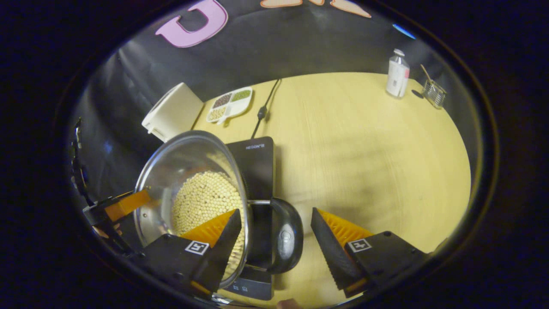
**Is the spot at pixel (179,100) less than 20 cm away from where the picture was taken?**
no

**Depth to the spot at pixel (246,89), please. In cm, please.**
approx. 43.1 cm

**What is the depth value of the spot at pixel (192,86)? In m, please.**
approx. 0.416 m

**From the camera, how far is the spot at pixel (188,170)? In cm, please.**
approx. 23.1 cm

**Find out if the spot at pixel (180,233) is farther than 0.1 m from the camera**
yes

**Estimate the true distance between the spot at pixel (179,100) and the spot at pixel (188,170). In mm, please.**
approx. 349 mm

